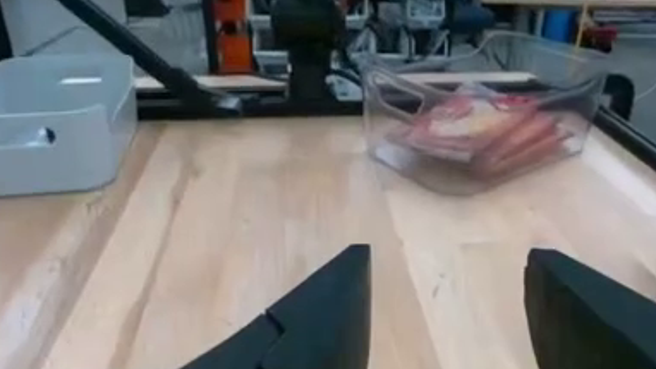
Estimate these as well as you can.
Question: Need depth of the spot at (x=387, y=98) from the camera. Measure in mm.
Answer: roughly 554 mm

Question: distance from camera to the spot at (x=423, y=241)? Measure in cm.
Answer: roughly 45.7 cm

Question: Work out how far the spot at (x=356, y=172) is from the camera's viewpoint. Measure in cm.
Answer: roughly 57.6 cm

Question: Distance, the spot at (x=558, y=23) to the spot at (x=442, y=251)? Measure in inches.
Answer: roughly 157.9 in

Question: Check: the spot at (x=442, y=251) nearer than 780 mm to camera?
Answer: yes

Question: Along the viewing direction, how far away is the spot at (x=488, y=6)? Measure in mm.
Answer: roughly 2400 mm

